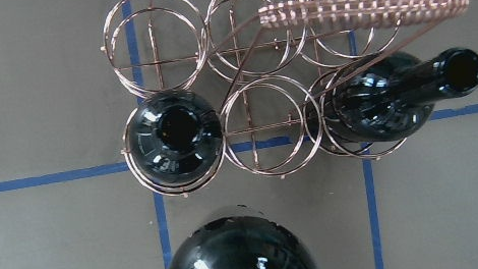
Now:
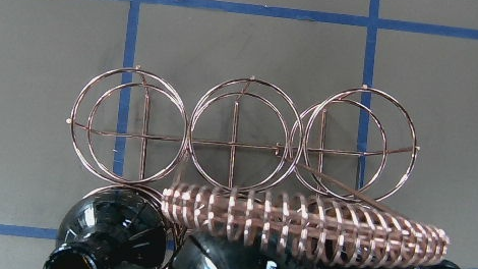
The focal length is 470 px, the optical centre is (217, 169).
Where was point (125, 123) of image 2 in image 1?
[137, 55]
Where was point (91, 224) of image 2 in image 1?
[156, 120]
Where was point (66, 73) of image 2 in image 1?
[72, 23]
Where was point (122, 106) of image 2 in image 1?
[130, 40]
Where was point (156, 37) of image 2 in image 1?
out of view
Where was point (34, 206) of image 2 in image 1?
[76, 150]
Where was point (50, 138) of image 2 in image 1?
[73, 85]
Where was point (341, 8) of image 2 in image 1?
out of view
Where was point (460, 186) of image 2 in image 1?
[440, 39]
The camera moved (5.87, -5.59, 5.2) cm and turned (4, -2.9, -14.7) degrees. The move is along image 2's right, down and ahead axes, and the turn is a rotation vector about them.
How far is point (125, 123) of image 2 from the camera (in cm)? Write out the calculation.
In image 1: (137, 55)
Lens distortion: small
Corrected for the turn = (137, 55) rotated by (-4, 2.9, 14.7) degrees = (189, 76)
Disparity in x = 189 - 125 = 64 px
Pixels from centre = 189 - 217 = -28 px
Depth = (focal length * move right - pixels from centre * move ahead) / disparity = (470 * 5.87 - (-28) * 5.2) / 64 = (2758.9 - (-145.6)) / 64 = 2904.5 / 64 = 45.4 cm
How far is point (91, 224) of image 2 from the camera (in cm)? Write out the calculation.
In image 1: (156, 120)
Lens distortion: small
Corrected for the turn = (156, 120) rotated by (-4, 2.9, 14.7) degrees = (190, 142)
Disparity in x = 190 - 91 = 99 px
Pixels from centre = 190 - 217 = -27 px
Depth = (focal length * move right - pixels from centre * move ahead) / disparity = (470 * 5.87 - (-27) * 5.2) / 99 = (2758.9 - (-140.4)) / 99 = 2899.3 / 99 = 29.3 cm
